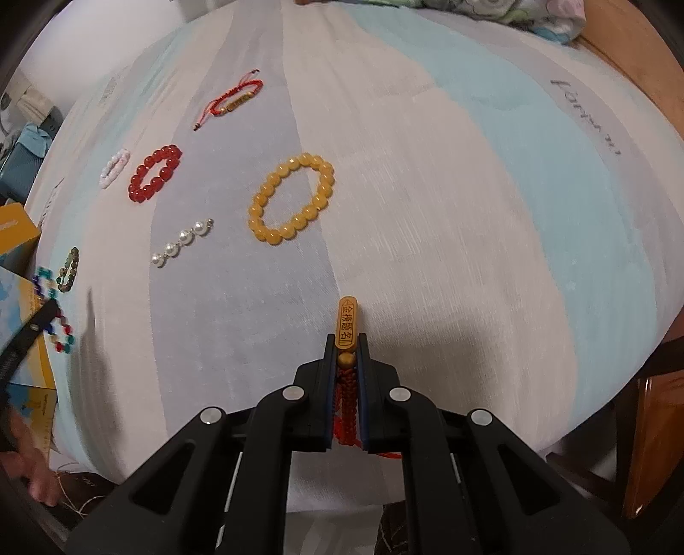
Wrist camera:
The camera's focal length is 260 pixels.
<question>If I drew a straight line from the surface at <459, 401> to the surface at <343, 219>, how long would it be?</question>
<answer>~13 cm</answer>
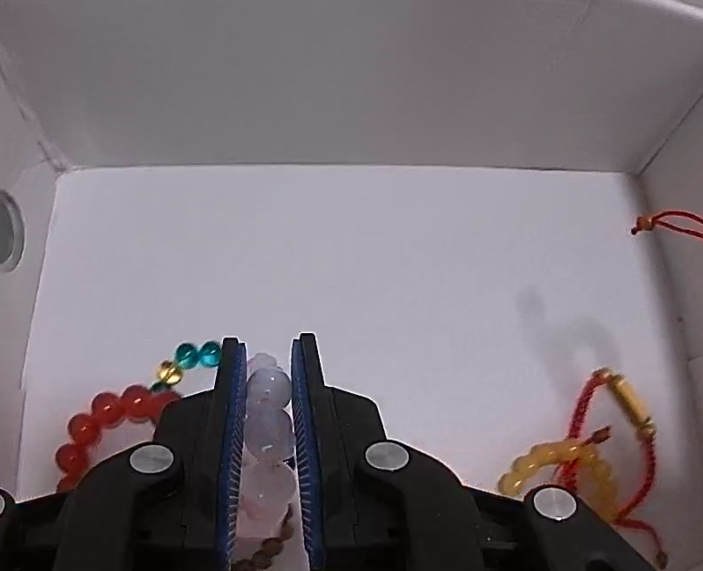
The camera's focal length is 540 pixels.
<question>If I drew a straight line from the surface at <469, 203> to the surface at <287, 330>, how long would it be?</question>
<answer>~11 cm</answer>
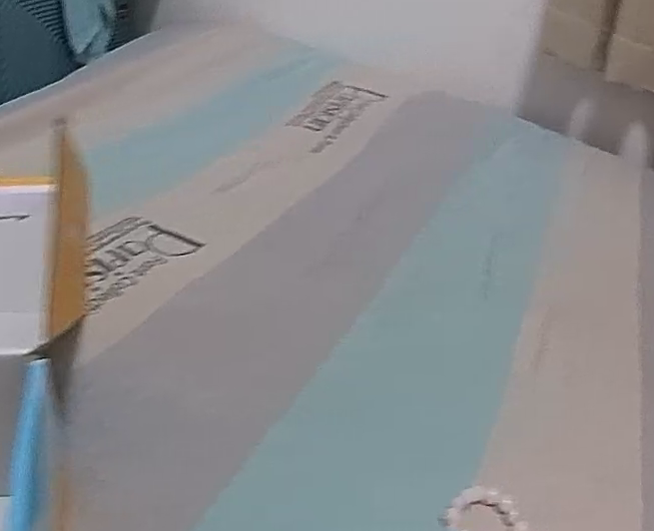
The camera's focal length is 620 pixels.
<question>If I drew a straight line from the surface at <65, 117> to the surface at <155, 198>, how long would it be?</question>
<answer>~29 cm</answer>
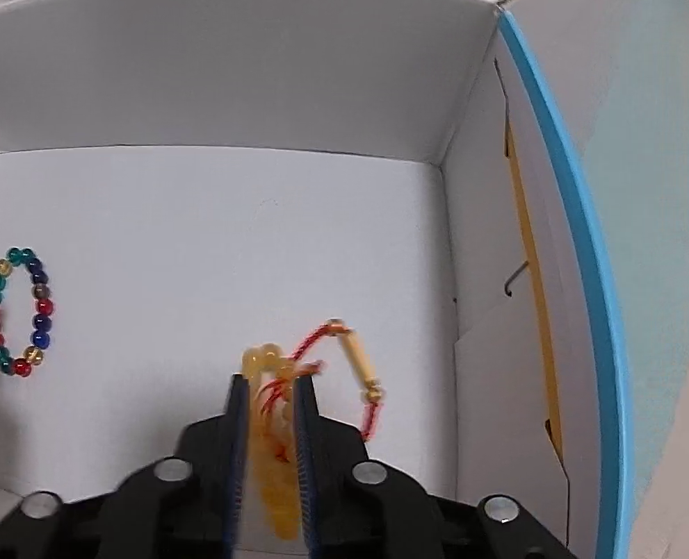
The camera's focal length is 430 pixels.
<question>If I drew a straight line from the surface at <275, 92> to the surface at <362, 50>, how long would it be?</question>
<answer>~5 cm</answer>
